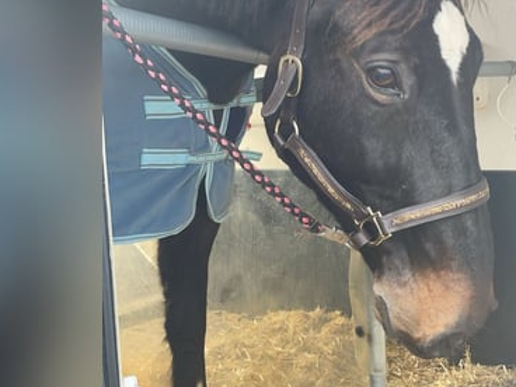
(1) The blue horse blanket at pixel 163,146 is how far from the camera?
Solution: From the viewpoint of this photo, the blue horse blanket at pixel 163,146 is 1.59 m away.
